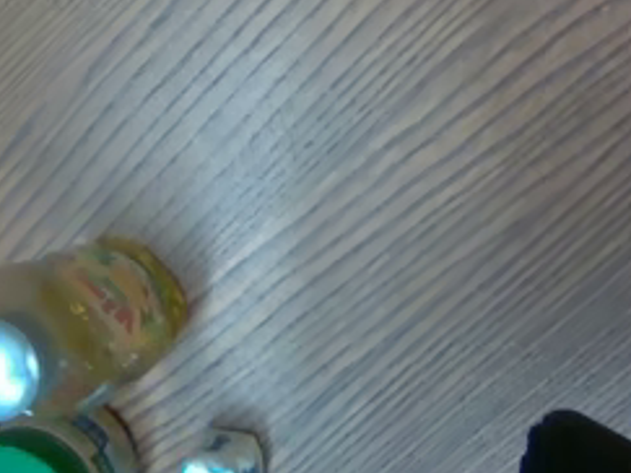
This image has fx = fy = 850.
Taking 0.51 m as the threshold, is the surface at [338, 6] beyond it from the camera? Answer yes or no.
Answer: no
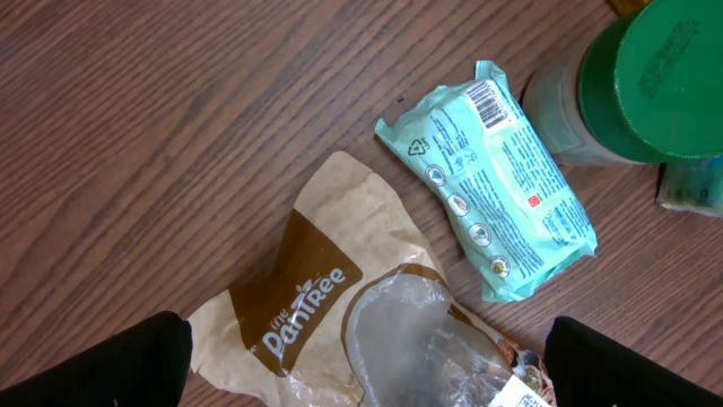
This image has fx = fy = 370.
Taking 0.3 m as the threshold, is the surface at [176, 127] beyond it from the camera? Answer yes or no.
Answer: no
